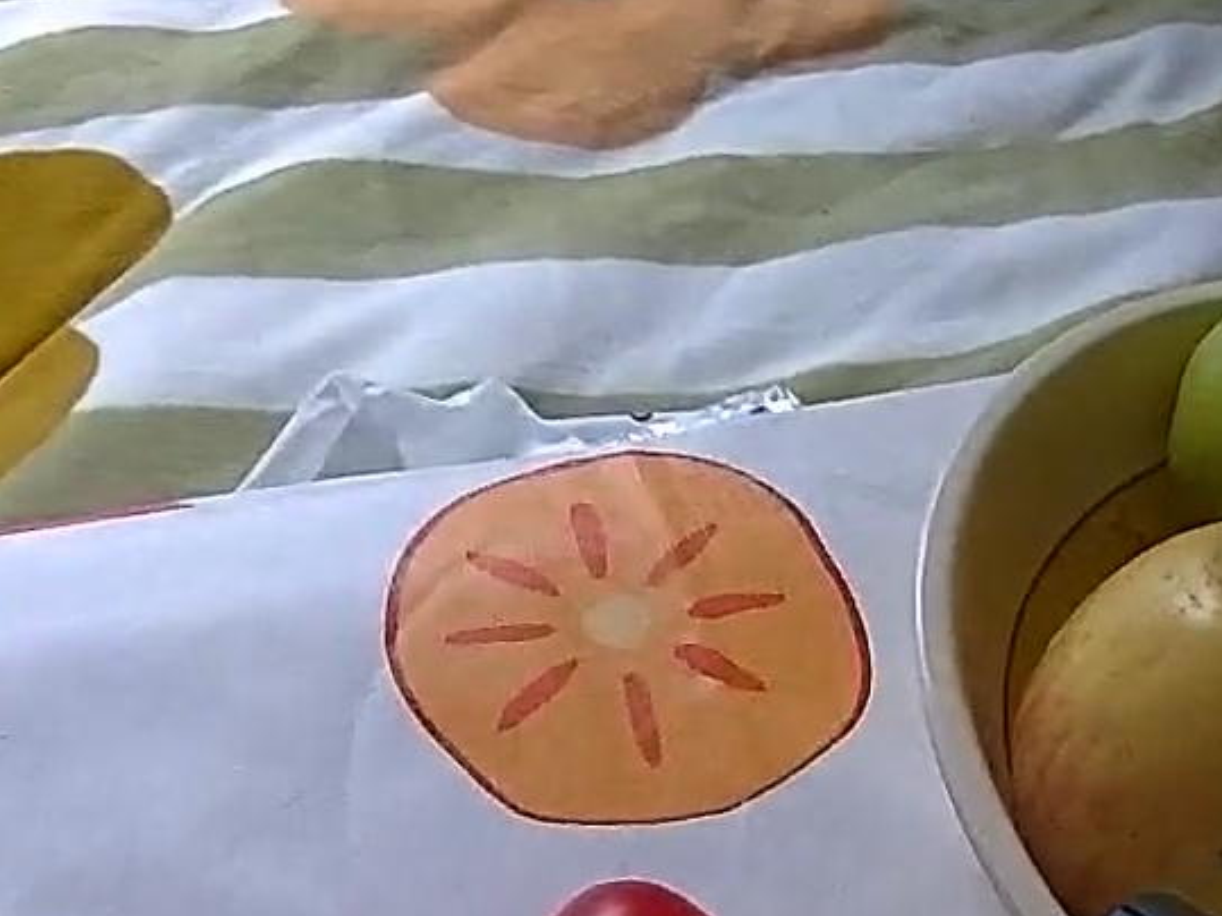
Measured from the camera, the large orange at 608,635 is twelve inches away.
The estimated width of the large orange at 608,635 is three inches.
